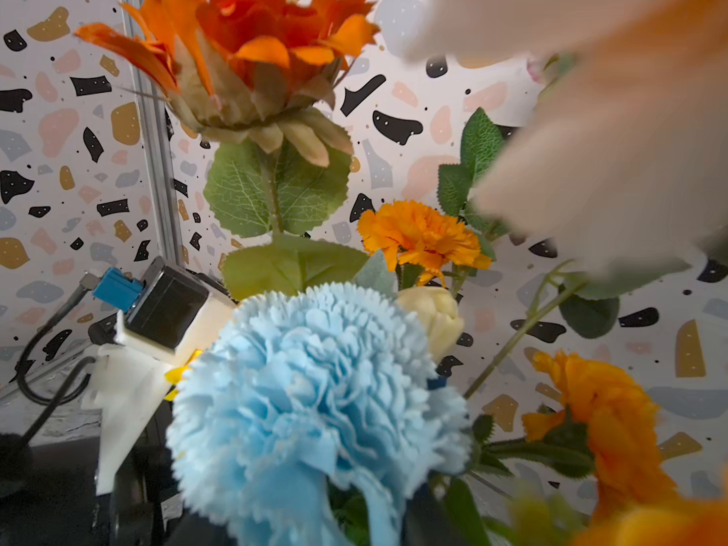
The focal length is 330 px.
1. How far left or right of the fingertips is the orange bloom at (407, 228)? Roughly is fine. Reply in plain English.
Close to 0.05m right.
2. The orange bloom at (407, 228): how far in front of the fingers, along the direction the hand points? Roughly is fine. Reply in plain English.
Around 0.10m forward.
